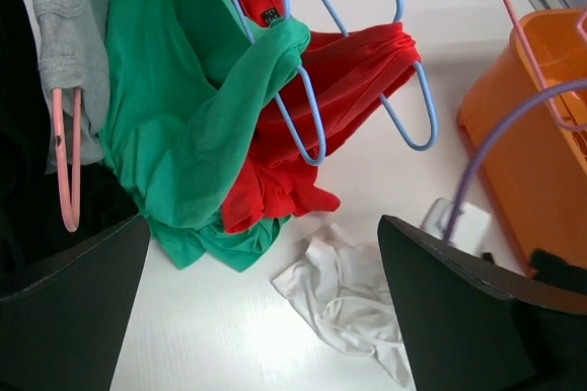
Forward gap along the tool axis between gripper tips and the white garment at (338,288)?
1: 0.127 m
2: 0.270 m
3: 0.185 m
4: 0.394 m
1
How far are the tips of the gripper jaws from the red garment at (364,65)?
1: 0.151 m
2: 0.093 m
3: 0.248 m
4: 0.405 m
1
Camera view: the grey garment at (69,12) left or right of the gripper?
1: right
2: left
2
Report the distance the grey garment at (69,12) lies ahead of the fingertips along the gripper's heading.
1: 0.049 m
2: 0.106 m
2
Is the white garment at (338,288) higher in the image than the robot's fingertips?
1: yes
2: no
2
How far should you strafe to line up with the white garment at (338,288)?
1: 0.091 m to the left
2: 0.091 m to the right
2
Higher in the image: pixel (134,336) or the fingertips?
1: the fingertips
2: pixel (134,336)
1
